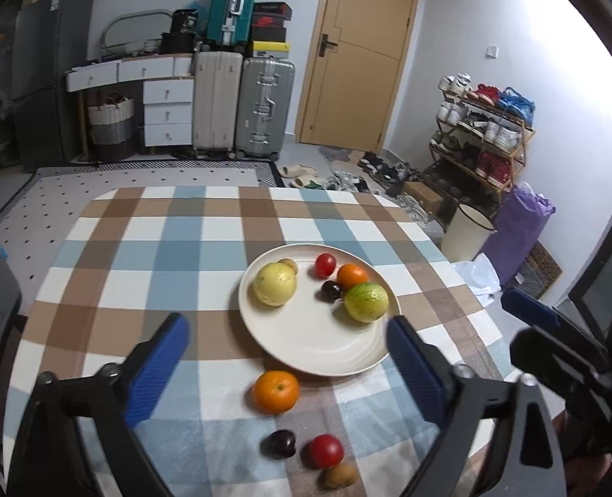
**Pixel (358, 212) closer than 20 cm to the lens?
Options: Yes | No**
No

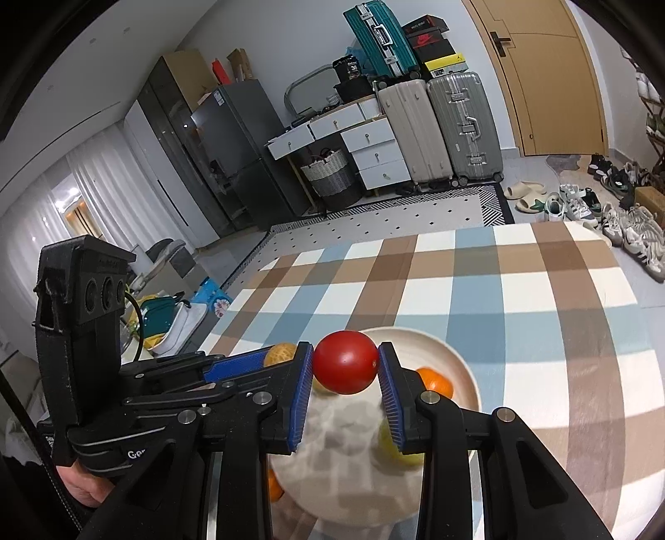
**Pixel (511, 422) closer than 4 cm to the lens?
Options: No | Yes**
No

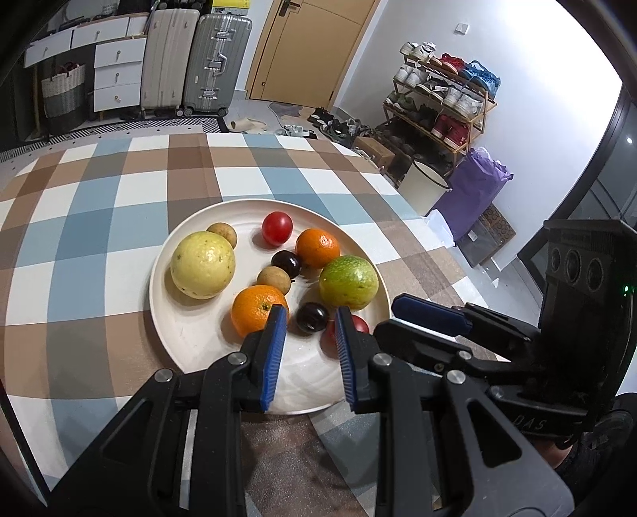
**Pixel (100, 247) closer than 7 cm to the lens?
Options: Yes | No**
No

